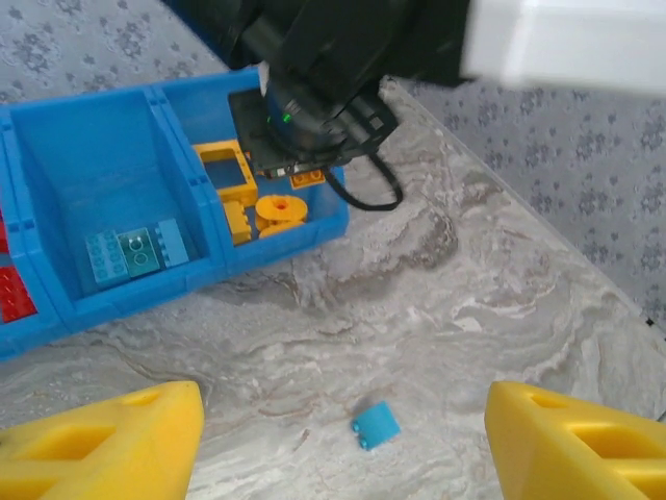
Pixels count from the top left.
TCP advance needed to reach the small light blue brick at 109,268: 30.7 centimeters.
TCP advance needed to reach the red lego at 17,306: 25.5 centimeters.
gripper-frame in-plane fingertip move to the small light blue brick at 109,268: 24.6 centimeters to the left, 12.9 centimeters down.
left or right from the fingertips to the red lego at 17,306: Left.
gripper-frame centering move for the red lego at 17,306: 31.3 centimeters to the left, 14.5 centimeters down.
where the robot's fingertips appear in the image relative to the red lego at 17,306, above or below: Below.
